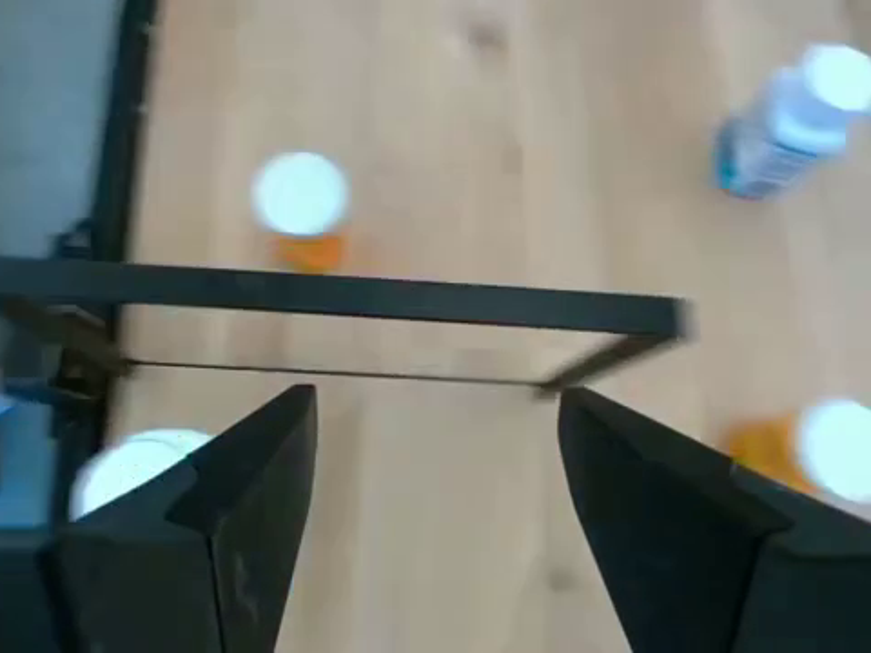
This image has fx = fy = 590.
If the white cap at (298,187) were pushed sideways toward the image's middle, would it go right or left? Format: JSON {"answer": "right"}
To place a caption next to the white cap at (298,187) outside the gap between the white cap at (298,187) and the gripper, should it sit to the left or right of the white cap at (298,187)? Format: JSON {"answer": "left"}
